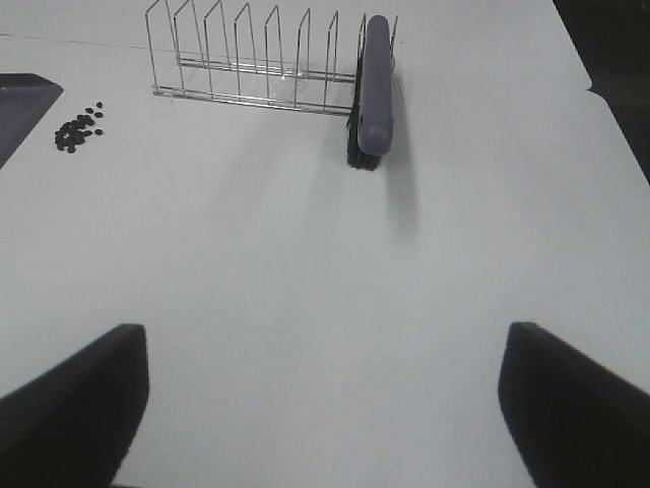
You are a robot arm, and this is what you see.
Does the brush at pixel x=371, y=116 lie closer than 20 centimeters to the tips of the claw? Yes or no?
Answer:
No
